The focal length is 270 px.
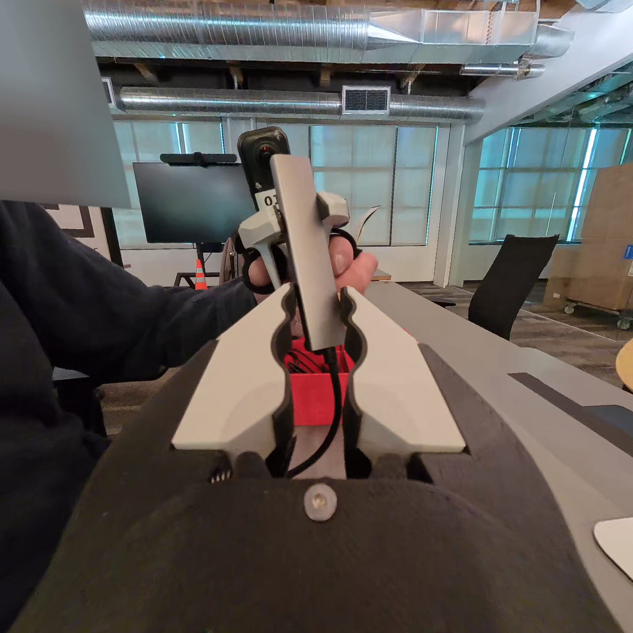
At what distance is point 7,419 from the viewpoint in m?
0.233

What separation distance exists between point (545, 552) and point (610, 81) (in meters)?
5.499

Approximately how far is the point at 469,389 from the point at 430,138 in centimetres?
597.7

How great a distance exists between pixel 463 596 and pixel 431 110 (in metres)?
5.304

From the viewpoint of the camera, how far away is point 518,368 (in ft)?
2.110

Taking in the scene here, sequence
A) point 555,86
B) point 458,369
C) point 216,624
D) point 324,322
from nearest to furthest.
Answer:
point 216,624
point 324,322
point 458,369
point 555,86

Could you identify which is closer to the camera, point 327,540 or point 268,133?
point 327,540

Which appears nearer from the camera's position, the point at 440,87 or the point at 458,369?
the point at 458,369

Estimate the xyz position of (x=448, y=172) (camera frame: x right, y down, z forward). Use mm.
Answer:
(2352, -2554, 4784)

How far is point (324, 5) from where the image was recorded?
8.497ft

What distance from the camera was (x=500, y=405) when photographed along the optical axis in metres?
0.505

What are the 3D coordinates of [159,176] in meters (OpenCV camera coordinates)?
(-1.955, -1.754, 3.416)

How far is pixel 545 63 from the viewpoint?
9.939ft

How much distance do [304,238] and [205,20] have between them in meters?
3.569

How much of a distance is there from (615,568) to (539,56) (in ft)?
15.857

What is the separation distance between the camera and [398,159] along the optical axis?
4.842 metres

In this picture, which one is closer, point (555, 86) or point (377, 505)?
point (377, 505)

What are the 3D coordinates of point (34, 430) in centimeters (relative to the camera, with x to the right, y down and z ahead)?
(-25.5, 10.3, 25.1)

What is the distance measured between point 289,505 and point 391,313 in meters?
1.125

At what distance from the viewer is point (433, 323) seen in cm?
99.7

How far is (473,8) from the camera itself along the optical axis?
2672 millimetres

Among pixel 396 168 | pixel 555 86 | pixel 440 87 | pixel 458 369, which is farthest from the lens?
pixel 396 168

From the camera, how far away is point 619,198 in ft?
8.979
